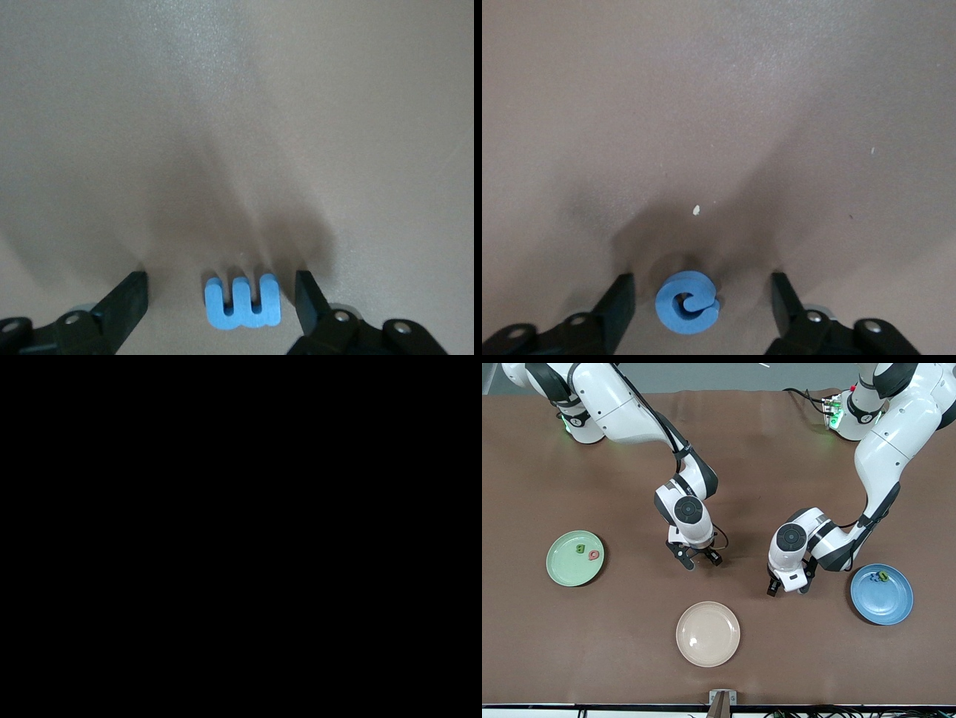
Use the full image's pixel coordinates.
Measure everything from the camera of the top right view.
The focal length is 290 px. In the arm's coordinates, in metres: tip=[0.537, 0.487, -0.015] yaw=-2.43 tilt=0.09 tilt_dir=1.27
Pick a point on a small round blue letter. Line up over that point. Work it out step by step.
Small round blue letter: at (686, 303)
Where the gripper would land: (701, 282)
Error right in the picture ~ -0.006 m
Error up in the picture ~ 0.000 m
Picture right, in the arm's axes = (cos(yaw), sin(yaw)) = (cos(-2.43), sin(-2.43)) = (-0.757, -0.653)
Picture up, in the arm's axes = (-sin(yaw), cos(yaw)) = (0.653, -0.757)
Move = error right * picture right + error up * picture up = -0.006 * (-0.757, -0.653) + 0.000 * (0.653, -0.757) = (0.005, 0.004) m
Target = tip + move = (0.537, 0.487) + (0.005, 0.004) = (0.542, 0.491) m
Distance to move = sqrt(0.005**2 + 0.004**2) = 0.006 m
Lined up already (within 0.02 m)? 0.006 < 0.02, so yes
